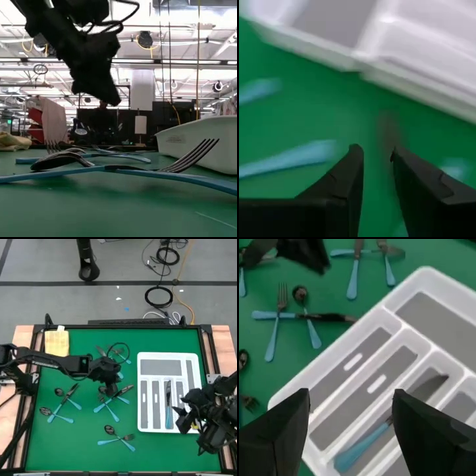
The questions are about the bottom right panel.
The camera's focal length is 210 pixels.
Input: Can you confirm the knife at (366, 439) lies to the right of the end effector?
Output: yep
Input: how much up/down does the arm need to go, in the tool frame, to face the knife at (366, 439) straight on
Use centimeters.
Output: down: 17.9 centimetres
Input: What's the approach distance from the fingertips to the knife at (366, 439)? Use centimeters.
Output: 17.1 centimetres
